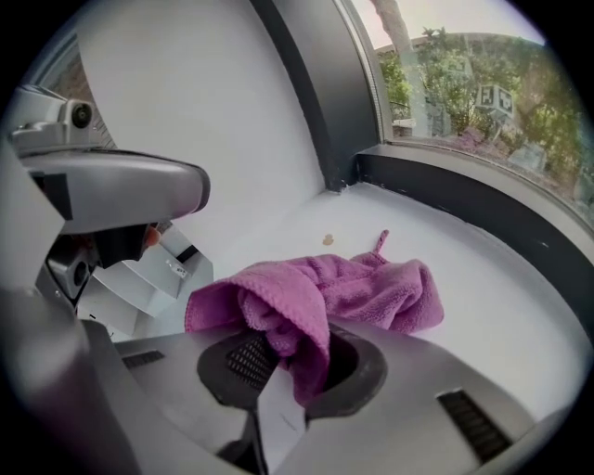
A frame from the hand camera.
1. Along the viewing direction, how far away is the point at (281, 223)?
23.0 centimetres
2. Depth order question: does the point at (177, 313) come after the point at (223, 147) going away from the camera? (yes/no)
Yes
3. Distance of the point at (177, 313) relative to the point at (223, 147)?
114.4 centimetres
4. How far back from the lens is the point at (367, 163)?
18.9 centimetres
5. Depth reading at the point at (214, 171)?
16.1 centimetres
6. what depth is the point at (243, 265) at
18.9 centimetres
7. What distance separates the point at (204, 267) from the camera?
97.4 centimetres
